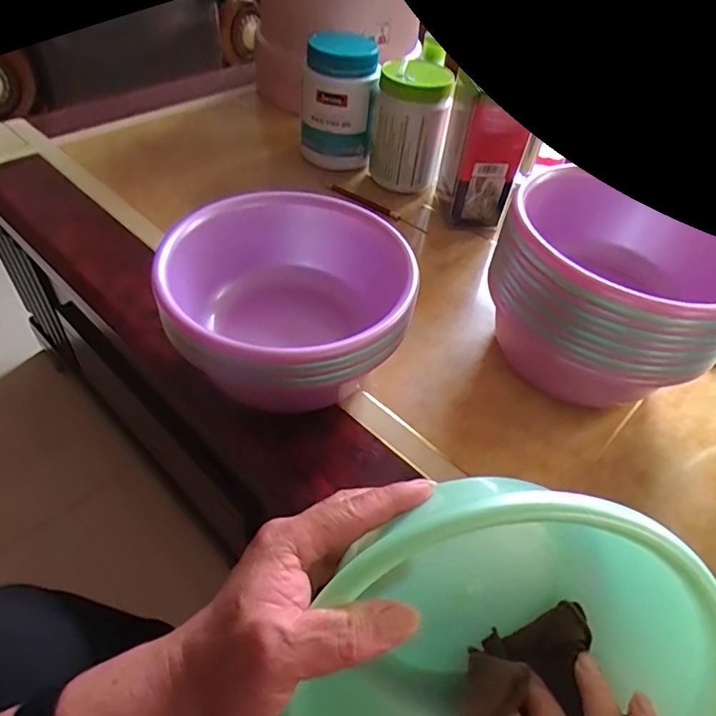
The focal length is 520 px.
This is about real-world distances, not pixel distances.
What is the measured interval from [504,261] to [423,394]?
0.486ft

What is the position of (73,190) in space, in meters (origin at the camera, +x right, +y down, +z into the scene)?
(-0.343, -0.202, 0.632)

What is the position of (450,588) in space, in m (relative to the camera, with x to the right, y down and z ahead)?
(0.058, 0.144, 0.329)

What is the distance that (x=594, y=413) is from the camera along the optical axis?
525 mm

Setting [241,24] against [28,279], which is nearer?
[28,279]

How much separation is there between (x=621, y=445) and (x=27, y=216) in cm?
69.6

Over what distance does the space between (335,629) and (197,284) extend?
0.344m

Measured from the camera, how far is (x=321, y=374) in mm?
400

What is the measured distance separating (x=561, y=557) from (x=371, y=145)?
64.4 centimetres

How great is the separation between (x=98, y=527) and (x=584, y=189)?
36.83 inches

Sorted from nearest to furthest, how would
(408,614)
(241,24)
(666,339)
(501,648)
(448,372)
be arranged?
1. (408,614)
2. (501,648)
3. (666,339)
4. (448,372)
5. (241,24)

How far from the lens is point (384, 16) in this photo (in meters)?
0.876

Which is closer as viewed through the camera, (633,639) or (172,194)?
(633,639)

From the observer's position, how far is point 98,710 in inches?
8.71

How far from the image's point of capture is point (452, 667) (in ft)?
1.080

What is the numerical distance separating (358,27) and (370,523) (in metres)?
0.887

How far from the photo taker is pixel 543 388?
53.8cm

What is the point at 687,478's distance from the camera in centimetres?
47.9

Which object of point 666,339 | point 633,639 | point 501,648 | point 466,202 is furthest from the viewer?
point 466,202

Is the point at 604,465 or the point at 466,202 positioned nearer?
the point at 604,465

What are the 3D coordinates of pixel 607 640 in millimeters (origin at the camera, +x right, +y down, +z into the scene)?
(150, 170, 315)

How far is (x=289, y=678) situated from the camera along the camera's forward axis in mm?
205

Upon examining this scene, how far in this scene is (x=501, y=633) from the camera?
0.335 meters
